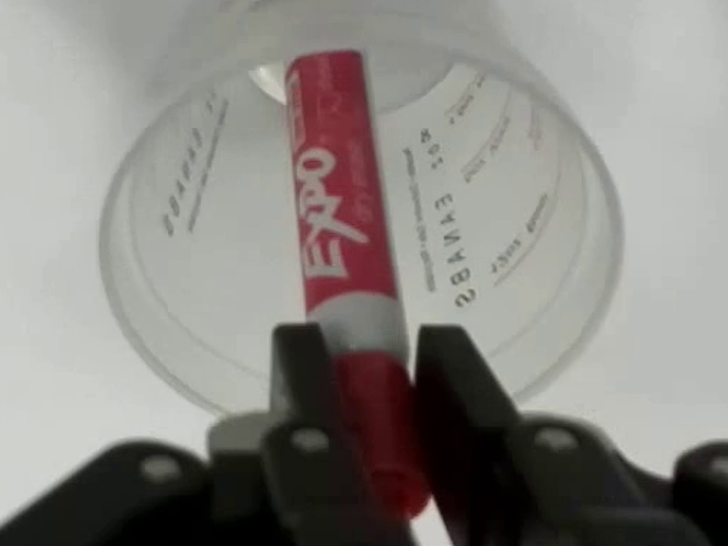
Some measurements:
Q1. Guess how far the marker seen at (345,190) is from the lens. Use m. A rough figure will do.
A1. I'd estimate 0.19 meters.

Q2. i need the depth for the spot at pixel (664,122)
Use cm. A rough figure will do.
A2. 31 centimeters.

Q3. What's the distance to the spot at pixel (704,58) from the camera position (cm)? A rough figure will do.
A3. Looks like 29 centimeters.

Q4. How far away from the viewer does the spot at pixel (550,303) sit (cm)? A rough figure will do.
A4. Maybe 21 centimeters.

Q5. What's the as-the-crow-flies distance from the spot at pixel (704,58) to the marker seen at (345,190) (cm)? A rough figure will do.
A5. About 14 centimeters, straight-line.

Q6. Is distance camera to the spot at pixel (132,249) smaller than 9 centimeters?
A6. No

